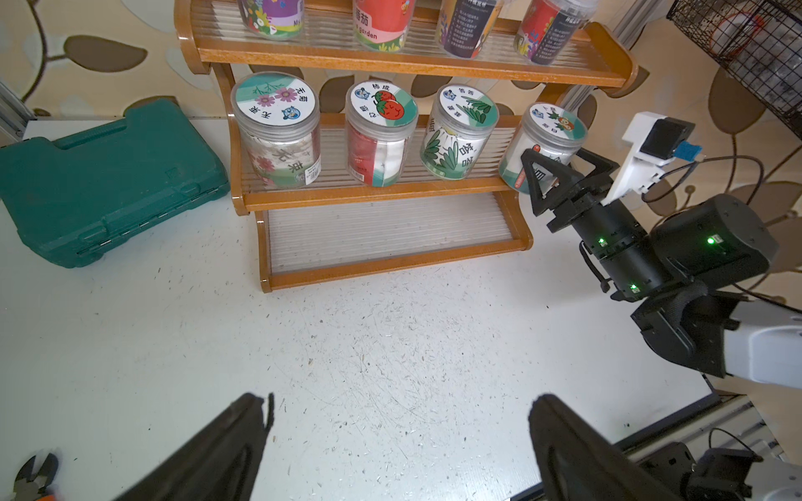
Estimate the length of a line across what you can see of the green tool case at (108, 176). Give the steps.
Physical size ≈ 17.6 cm
Edge pixels: (85, 131), (137, 233)
Size in pixels = √((137 − 85)² + (233 − 131)²) = 114 px
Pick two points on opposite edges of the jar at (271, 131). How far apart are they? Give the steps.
Physical size ≈ 8.0 cm
Edge pixels: (241, 137), (319, 122)
Size in pixels = √((319 − 241)² + (137 − 122)²) = 79 px
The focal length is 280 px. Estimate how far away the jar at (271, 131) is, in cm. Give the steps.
Distance = focal length × physical size / size in pixels = 280 × 8.0 / 79 = 28.4 cm
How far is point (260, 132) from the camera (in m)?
0.272
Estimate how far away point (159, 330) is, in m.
0.380
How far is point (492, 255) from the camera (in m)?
0.552
